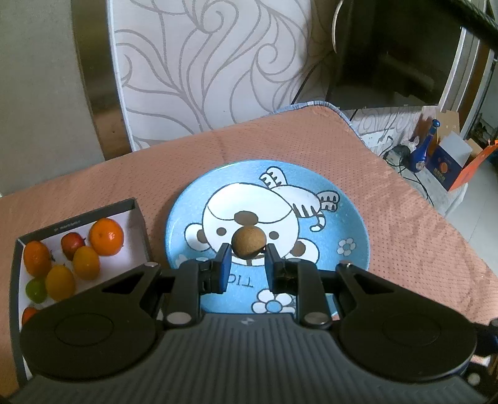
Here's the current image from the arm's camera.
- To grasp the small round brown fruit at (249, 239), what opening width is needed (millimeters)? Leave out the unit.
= 23
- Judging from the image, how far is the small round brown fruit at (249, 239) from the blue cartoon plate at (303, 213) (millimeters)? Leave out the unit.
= 137
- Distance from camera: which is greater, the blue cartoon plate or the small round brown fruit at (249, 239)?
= blue cartoon plate
